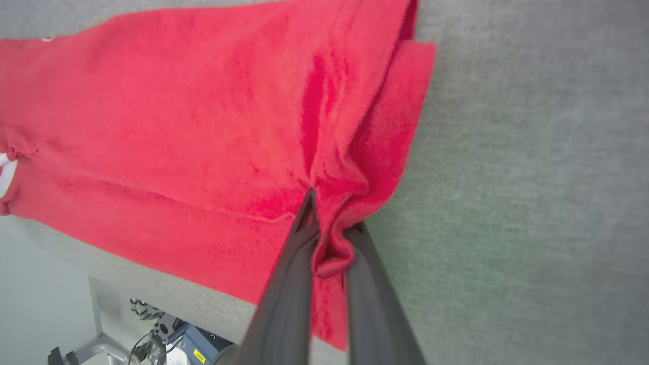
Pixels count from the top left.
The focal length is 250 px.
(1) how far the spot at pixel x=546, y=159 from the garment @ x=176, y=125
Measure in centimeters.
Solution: Approx. 17.1 centimeters.
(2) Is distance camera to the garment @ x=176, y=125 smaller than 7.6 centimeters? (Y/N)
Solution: N.
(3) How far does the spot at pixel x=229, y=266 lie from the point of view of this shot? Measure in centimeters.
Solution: Approx. 15.2 centimeters.
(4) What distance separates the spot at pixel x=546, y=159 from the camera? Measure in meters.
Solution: Approx. 0.089 meters.
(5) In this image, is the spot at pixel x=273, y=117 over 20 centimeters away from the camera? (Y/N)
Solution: N.
